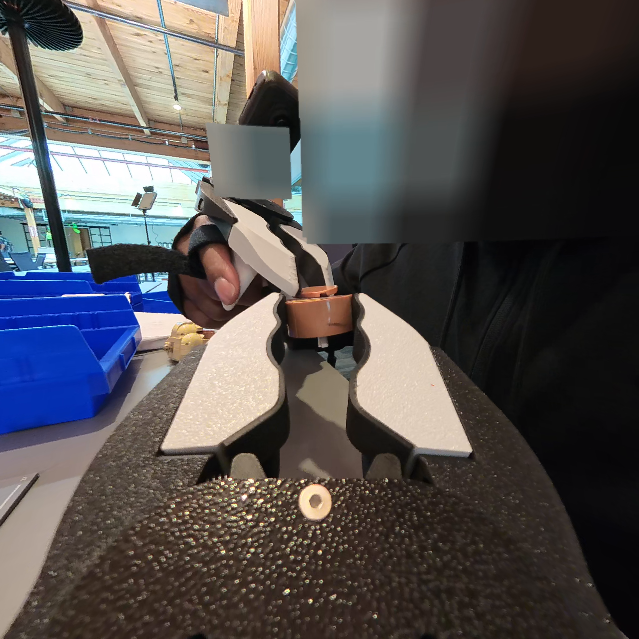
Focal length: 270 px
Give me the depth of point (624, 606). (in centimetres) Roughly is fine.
~15 centimetres
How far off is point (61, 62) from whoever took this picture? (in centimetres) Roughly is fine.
~344 centimetres
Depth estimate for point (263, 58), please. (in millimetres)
~1520 millimetres
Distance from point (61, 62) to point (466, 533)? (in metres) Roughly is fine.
~5.80 metres
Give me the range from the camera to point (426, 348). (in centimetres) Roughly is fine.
~9 centimetres
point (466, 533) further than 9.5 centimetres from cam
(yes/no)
No
